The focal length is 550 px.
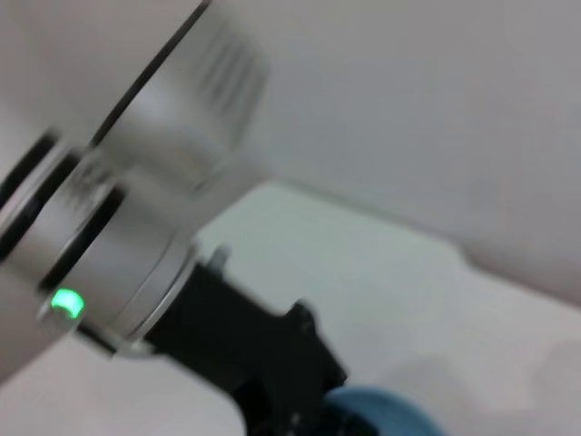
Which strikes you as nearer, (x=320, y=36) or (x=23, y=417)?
(x=320, y=36)

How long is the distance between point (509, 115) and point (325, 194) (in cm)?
34.6

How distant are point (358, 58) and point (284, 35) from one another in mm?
96

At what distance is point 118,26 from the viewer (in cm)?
81.0

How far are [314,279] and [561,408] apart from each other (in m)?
0.307

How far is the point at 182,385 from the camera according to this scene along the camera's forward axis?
0.603 meters

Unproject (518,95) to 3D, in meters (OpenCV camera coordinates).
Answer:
(0.155, -0.086, 0.386)

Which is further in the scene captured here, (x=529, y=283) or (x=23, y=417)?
(x=23, y=417)

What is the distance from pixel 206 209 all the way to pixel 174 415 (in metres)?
0.524

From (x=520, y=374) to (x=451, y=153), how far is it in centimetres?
19.1

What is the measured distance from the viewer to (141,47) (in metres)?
0.805

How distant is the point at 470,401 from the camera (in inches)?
17.52

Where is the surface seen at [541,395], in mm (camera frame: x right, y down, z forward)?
(187, 135, 424)

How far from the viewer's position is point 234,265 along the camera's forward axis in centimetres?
75.1

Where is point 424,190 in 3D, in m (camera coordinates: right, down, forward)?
(0.128, -0.029, 0.550)

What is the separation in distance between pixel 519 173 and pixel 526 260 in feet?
0.349

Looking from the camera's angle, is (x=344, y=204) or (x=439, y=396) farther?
(x=344, y=204)

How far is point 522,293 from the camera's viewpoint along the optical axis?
0.513m

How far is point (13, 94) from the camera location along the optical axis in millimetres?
1002

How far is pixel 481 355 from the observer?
47.4 centimetres

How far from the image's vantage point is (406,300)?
56.4 centimetres
